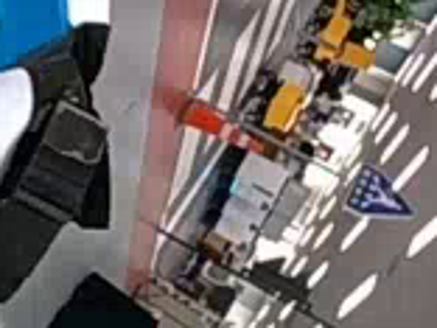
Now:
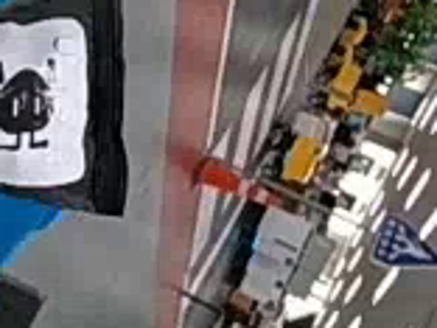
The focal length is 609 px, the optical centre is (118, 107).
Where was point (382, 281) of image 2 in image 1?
[352, 229]
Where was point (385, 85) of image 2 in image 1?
[372, 40]
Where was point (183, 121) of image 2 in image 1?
[171, 61]
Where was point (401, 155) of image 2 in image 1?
[382, 110]
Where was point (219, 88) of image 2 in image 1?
[210, 29]
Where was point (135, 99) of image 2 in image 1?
[125, 36]
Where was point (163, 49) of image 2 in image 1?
out of view
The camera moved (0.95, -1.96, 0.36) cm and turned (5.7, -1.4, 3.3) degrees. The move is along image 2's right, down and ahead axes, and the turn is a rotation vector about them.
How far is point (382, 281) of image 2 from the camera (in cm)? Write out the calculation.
In image 1: (352, 229)
Lens distortion: small
Corrected for the turn = (352, 229) rotated by (-5.7, 1.4, -3.3) degrees = (384, 280)
Disparity in x = 384 - 382 = 2 px, too small to triangulate
Depth by eye ≈ 706.5 cm
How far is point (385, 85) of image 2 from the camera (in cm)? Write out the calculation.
In image 1: (372, 40)
Lens distortion: small
Corrected for the turn = (372, 40) rotated by (-5.7, 1.4, -3.3) degrees = (385, 85)
Disparity in x = 385 - 385 = 0 px, too small to triangulate
Depth by eye ≈ 954.7 cm
